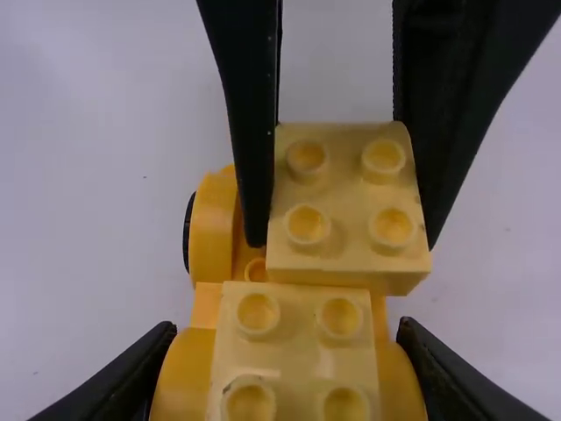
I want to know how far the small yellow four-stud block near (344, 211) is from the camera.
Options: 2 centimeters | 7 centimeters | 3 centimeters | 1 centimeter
7 centimeters
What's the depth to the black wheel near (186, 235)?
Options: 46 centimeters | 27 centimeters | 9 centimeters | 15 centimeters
9 centimeters
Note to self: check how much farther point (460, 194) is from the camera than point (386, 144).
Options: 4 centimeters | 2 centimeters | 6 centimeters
6 centimeters
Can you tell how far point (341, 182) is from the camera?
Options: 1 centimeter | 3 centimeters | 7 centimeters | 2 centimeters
7 centimeters
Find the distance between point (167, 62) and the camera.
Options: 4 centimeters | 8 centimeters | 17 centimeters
17 centimeters
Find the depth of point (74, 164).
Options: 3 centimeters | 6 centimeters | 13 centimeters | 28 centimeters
13 centimeters
